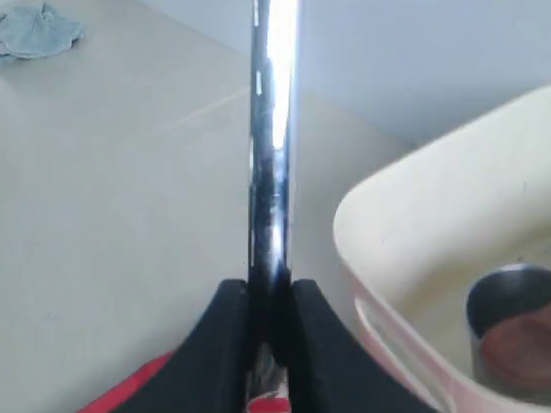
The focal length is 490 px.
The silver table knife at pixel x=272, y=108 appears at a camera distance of 10 centimetres.
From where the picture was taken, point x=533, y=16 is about 38 centimetres away.
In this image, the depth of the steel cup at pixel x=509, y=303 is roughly 34 centimetres.
